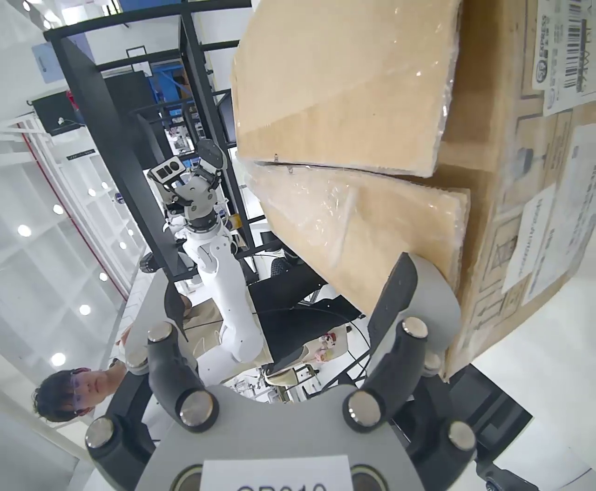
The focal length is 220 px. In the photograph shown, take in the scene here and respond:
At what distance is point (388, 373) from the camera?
6.4cm

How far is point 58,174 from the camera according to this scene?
12.763 feet

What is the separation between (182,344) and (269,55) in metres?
0.190

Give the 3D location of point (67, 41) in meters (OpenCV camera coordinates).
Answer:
(-0.619, -0.546, 0.522)

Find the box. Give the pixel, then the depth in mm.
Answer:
(348, 92), 95 mm

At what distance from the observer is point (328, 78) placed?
10.3cm

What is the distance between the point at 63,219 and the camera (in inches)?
163.20

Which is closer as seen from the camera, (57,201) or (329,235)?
(329,235)

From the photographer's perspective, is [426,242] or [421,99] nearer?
[421,99]

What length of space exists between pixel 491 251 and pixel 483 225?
0.59 inches

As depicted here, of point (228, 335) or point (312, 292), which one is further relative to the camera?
point (312, 292)

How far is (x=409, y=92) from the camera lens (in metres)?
0.069

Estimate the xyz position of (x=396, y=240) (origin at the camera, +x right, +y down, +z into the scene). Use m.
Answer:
(0.046, 0.000, 0.104)

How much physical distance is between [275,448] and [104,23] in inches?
36.08

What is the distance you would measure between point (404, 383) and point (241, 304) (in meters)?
0.554

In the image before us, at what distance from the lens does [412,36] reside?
64 millimetres

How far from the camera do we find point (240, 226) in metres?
0.904

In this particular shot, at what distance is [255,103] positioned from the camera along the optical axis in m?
0.215
